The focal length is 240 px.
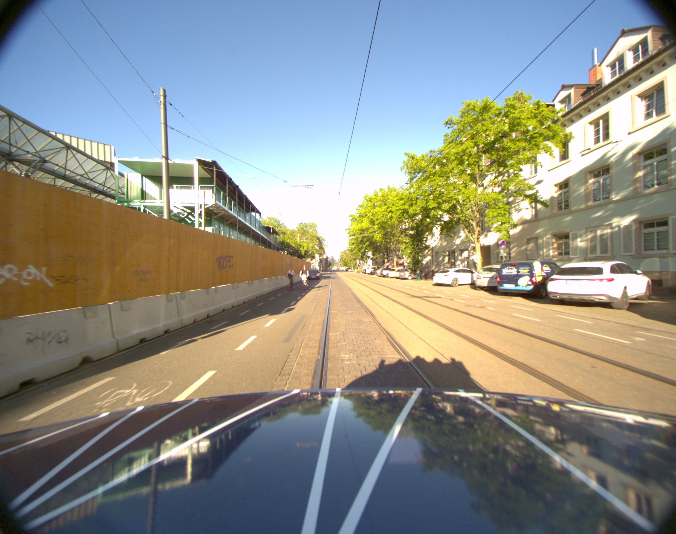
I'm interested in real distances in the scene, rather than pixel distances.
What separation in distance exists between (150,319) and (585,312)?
46.6 feet

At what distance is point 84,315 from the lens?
14.0 ft

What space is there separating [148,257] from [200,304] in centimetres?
261

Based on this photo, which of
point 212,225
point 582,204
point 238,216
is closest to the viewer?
point 582,204

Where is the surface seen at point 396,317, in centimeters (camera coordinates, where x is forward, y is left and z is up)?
(825, -200, -165)

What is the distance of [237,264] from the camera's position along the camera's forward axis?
10987mm

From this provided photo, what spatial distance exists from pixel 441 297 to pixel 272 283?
11.4 metres

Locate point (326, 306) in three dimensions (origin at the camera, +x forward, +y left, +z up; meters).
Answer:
(10.54, 0.56, -1.65)

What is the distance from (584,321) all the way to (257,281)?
14276 millimetres

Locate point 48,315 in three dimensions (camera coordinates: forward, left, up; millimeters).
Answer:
(3748, 4595, -726)

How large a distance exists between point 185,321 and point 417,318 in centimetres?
725

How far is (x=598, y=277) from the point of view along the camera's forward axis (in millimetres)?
8072

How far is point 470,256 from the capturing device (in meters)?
25.4

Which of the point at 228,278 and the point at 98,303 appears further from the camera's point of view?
the point at 228,278

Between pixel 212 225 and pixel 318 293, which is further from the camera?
pixel 212 225

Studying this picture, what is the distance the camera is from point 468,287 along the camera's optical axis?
63.1ft

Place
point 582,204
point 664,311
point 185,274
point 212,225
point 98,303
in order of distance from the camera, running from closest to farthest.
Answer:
point 98,303
point 185,274
point 664,311
point 582,204
point 212,225

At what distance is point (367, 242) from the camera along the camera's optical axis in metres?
49.2

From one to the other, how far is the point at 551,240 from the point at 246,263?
19.4m

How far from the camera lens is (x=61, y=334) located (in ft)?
12.8

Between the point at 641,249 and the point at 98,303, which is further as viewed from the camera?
the point at 641,249

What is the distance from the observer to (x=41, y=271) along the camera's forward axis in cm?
366

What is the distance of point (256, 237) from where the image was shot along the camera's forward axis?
99.1ft
